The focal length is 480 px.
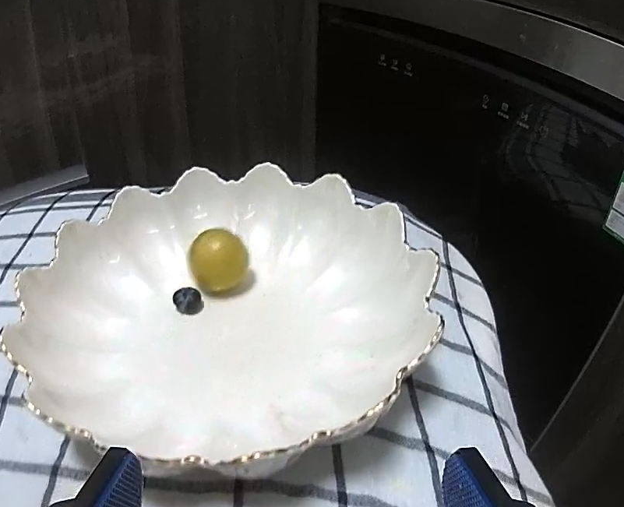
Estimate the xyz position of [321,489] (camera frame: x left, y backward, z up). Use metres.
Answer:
(-0.006, -0.247, -0.132)

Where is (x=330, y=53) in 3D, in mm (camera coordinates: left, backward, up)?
(-33, -746, 333)

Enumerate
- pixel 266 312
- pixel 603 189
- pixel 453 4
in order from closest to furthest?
1. pixel 266 312
2. pixel 603 189
3. pixel 453 4

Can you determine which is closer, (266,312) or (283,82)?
(266,312)

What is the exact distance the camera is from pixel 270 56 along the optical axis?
0.784 meters

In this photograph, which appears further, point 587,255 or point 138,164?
point 138,164

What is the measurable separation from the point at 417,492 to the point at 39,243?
0.427m

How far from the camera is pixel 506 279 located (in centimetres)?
56.1

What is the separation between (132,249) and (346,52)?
19.61 inches

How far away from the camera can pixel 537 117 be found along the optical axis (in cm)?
45.0

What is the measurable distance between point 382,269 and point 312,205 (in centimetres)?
9.0

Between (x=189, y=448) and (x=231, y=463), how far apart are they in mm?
75

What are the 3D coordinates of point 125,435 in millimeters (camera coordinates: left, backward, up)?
(112, -256, -107)

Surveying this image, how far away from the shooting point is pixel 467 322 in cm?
36.4

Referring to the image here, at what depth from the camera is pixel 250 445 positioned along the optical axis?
0.259m

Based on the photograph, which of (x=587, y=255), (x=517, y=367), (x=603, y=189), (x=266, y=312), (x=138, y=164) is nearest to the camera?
(x=266, y=312)

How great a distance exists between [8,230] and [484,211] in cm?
56.2

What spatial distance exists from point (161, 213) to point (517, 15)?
405 millimetres

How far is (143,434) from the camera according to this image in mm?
263

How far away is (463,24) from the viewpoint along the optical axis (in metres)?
0.491

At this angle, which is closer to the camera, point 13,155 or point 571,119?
point 571,119

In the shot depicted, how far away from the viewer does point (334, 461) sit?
0.263m

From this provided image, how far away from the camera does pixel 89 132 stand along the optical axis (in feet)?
2.265
